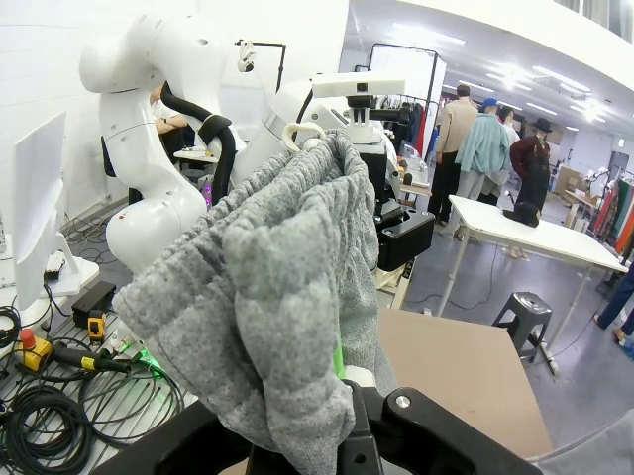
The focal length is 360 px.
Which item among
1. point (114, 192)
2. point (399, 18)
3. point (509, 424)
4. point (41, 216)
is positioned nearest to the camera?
point (509, 424)

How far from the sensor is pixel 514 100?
19.100 feet

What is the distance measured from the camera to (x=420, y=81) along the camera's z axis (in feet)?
13.57

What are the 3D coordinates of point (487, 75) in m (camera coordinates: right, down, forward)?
(3.088, -3.119, 5.468)

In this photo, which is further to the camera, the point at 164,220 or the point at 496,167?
the point at 496,167

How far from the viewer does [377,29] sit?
14.995 feet

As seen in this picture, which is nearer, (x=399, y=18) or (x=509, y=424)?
(x=509, y=424)

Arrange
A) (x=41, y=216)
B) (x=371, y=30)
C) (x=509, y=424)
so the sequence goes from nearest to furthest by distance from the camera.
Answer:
(x=509, y=424)
(x=41, y=216)
(x=371, y=30)

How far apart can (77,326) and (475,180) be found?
12.567 feet

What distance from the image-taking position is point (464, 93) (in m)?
3.73

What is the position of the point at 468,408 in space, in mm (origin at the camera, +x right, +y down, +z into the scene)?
(287, 306, 596)

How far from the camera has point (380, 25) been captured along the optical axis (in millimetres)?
4383

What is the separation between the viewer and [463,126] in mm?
3656

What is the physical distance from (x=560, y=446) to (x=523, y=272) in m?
2.37

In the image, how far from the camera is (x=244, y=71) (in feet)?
7.44

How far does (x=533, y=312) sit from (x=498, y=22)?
317.0 centimetres

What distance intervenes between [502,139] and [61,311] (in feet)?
13.18

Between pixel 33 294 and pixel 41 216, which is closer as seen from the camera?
pixel 33 294

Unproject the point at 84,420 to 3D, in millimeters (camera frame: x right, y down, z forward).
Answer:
(-455, 337, 539)

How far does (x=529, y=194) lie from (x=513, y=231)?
2126mm

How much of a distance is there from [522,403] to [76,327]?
1086 millimetres

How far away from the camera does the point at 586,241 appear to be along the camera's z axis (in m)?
1.87

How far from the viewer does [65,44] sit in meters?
1.96
